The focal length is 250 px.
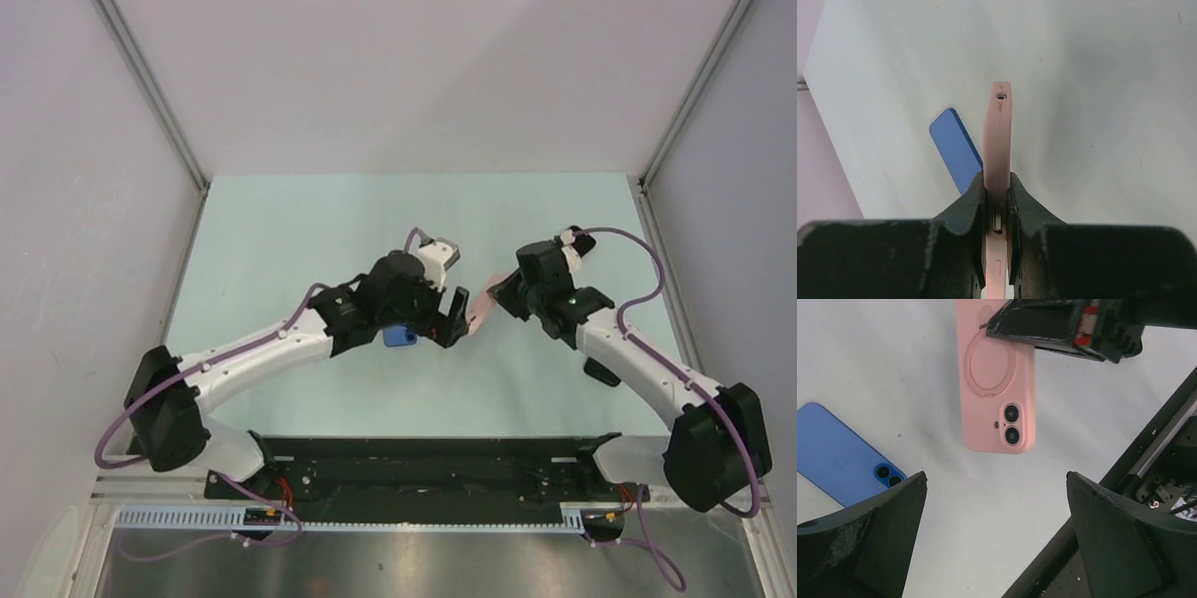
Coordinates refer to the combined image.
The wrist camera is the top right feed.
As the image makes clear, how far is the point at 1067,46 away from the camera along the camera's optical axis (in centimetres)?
24.0

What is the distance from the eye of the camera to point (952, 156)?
0.38 meters

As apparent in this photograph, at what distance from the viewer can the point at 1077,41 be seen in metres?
0.23

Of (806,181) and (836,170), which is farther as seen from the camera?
(836,170)

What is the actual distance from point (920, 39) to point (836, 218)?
597 millimetres

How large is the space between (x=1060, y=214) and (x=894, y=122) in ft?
1.15

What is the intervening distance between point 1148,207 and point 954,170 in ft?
0.87

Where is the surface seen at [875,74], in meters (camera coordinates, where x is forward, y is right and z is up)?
(0.463, -0.238, 0.147)

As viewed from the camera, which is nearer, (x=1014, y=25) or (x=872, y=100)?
(x=1014, y=25)

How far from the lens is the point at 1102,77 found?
8.99 inches

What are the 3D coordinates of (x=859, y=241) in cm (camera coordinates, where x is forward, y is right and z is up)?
(3.3, -1.9, -1.2)

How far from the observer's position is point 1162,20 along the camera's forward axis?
0.628 feet

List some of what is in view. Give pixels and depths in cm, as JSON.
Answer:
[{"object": "pink case", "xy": [998, 140], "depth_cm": 11.1}]

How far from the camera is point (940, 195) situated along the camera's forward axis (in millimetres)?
438

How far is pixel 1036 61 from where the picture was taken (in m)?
0.26

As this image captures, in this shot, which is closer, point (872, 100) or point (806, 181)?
point (872, 100)

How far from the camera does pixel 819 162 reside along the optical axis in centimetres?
70.3

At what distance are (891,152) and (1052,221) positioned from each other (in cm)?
49.0
